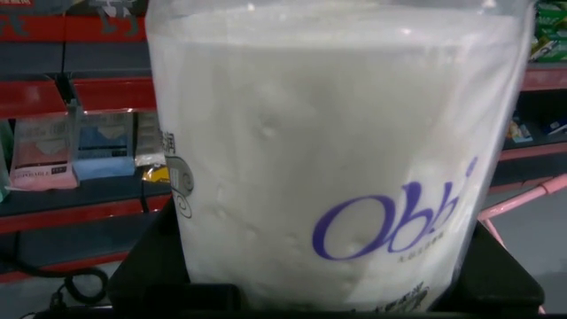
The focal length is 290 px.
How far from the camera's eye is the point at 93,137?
65.5cm

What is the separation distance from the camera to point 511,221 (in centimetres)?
145.8

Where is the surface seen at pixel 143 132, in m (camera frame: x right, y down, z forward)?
(-0.324, -0.067, 0.694)

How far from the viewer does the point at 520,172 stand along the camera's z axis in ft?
4.542

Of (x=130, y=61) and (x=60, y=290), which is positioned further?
(x=60, y=290)

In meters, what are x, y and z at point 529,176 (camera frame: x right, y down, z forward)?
(1.204, 0.077, 1.388)

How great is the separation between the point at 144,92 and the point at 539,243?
1882 mm

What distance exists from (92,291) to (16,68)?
0.925 m

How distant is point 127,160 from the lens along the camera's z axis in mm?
656

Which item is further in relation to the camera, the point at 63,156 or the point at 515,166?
the point at 515,166

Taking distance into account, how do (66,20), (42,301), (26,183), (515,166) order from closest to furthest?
(66,20)
(26,183)
(42,301)
(515,166)

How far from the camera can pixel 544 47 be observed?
0.465 meters

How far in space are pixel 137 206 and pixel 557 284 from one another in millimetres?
1863

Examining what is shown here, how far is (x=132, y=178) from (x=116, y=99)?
0.409 m

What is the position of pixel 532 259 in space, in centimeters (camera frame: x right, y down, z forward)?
(122.0, 47.4, 139.6)

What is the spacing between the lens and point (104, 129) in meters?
0.670

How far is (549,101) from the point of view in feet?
3.534

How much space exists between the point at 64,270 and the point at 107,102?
91.8 centimetres

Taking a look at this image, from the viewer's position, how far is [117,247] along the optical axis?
3.190 ft

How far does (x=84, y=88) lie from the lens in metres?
0.301

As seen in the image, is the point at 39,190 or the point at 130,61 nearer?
the point at 130,61

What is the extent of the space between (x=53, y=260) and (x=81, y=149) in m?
0.531

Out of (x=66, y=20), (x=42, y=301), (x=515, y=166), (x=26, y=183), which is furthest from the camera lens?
(x=515, y=166)
